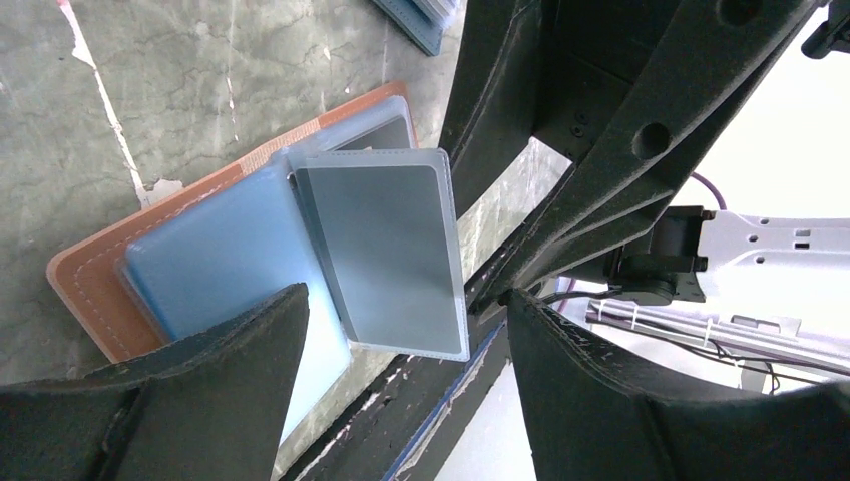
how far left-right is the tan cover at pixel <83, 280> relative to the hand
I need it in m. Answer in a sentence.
In the left-right direction, the tan cover at pixel <83, 280> is displaced from the claw by 0.078 m left.
